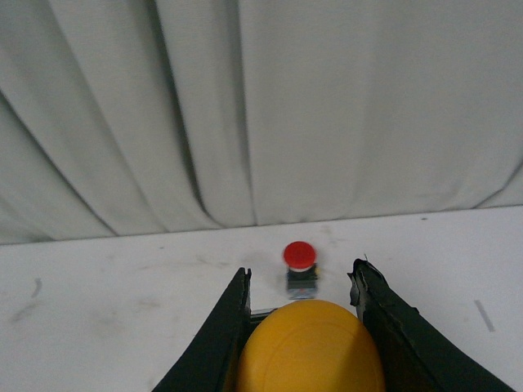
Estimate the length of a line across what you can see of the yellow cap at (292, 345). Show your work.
True size ~ 3.1 cm
Endpoints: (245, 345), (374, 345)
Size in pixels = 374 - 245 = 129 px
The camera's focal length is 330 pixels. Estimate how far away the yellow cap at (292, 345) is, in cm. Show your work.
Depth = focal length * true size / size in pixels = 330 * 3.1 / 129 = 7.9 cm
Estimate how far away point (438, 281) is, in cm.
40.7
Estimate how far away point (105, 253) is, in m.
0.508
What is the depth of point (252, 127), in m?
0.347
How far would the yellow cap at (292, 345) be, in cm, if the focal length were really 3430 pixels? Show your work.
Depth = focal length * true size / size in pixels = 3430 * 3.1 / 129 = 82.4 cm
